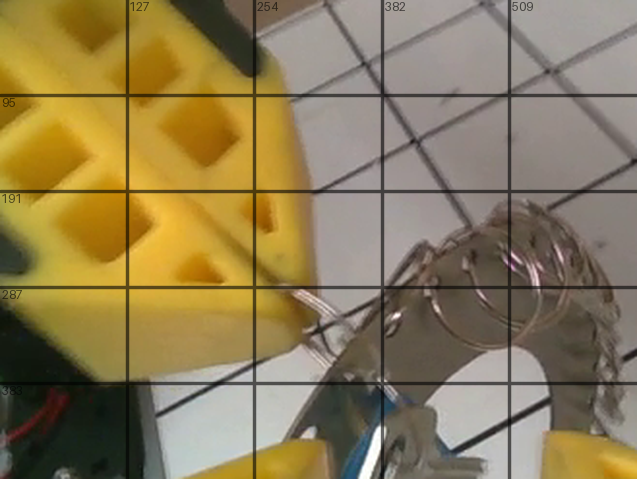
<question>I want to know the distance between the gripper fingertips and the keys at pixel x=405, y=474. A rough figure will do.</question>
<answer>About 0.03 m from the keys at pixel x=405, y=474.</answer>
